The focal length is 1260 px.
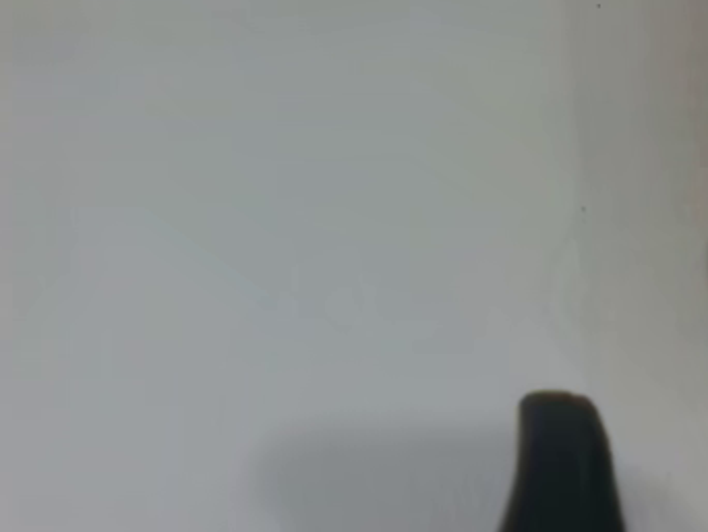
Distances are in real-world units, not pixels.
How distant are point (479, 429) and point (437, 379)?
2.3cm

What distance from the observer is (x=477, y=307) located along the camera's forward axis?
0.46 metres

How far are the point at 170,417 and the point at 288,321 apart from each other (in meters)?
0.05

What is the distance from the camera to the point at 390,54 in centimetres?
48.2

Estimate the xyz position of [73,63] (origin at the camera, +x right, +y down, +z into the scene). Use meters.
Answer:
(-0.108, -0.079, 0.494)

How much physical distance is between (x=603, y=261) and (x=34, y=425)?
0.21 metres

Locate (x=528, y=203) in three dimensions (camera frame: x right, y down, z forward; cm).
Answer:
(6.5, -2.3, 46.7)

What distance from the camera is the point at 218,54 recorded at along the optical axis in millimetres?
489

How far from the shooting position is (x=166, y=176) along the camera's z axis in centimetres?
48.3

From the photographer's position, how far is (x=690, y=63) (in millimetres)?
470

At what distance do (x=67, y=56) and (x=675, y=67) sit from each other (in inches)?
9.20

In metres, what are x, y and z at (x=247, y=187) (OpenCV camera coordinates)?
(-0.040, -0.030, 0.479)

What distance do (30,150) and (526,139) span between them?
189 mm

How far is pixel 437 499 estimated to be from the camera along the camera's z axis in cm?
45.2

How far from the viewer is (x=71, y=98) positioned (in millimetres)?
492

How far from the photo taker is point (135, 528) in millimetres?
461

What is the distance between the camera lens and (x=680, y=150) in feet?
1.52
